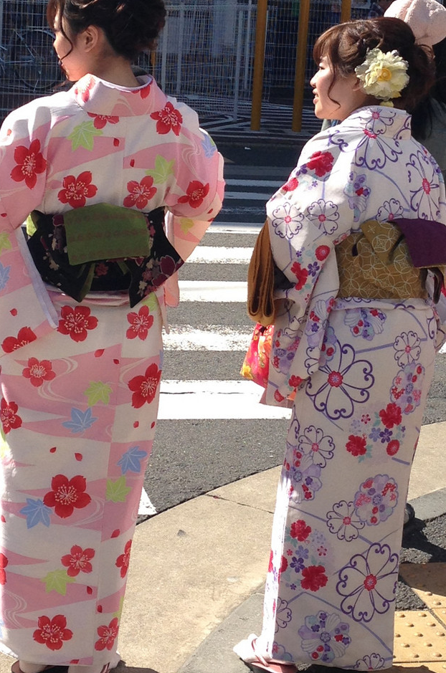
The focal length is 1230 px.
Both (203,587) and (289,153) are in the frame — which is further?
(289,153)

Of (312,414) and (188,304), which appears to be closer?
(312,414)

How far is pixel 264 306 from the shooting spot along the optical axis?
3.09 meters

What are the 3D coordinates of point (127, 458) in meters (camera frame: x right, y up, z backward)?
(-0.24, -0.31, -3.14)

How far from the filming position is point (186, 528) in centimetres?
431

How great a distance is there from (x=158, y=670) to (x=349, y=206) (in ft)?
4.46

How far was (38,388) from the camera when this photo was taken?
3.04 m

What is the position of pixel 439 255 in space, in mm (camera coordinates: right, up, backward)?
(542, 203, -3083)

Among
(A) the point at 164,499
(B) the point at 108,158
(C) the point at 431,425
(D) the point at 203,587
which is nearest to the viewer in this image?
(B) the point at 108,158

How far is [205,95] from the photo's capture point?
16.1 m

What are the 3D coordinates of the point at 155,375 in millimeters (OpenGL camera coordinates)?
(-175, -101, -3166)

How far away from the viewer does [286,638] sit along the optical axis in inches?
127

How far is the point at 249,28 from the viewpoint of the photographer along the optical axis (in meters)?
15.9

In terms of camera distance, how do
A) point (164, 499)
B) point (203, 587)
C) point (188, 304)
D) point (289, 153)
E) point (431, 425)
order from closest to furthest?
point (203, 587)
point (164, 499)
point (431, 425)
point (188, 304)
point (289, 153)

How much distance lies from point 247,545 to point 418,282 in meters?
1.40

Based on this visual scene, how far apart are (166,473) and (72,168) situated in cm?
220

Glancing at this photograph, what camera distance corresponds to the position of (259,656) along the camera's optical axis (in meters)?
3.31

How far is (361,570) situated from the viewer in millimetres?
3194

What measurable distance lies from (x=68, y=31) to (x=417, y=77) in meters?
0.91

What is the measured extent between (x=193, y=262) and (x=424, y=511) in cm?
441

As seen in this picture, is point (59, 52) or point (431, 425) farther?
point (431, 425)

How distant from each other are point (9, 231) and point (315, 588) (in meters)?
1.20

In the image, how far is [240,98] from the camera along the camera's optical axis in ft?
52.9
